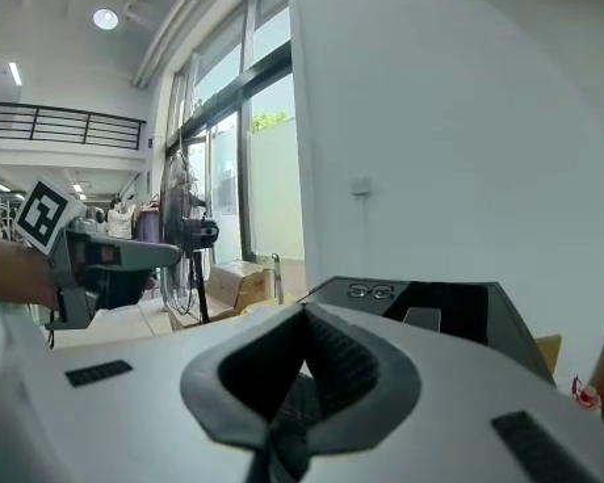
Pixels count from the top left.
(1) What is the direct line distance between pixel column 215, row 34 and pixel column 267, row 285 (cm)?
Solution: 403.4 cm
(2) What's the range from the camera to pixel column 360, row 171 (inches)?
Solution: 36.8 in
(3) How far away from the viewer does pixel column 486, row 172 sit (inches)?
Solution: 23.8 in
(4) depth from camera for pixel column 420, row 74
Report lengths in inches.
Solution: 25.3 in
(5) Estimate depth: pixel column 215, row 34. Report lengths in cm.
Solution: 210.2 cm
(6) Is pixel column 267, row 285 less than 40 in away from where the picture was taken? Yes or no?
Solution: no
